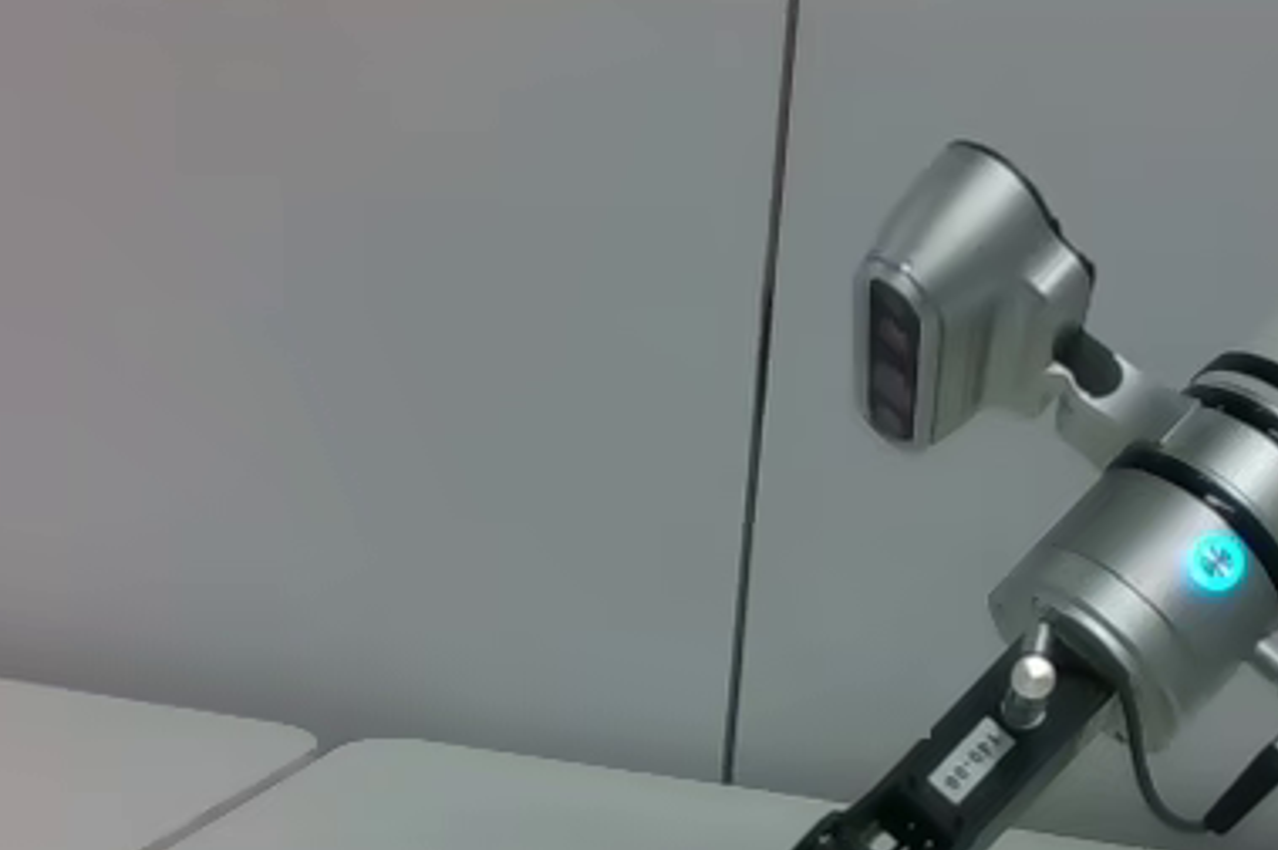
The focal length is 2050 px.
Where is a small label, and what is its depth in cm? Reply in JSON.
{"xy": [989, 743], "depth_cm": 46.1}
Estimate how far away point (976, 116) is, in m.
0.77
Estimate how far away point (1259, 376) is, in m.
0.49
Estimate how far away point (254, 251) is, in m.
0.84
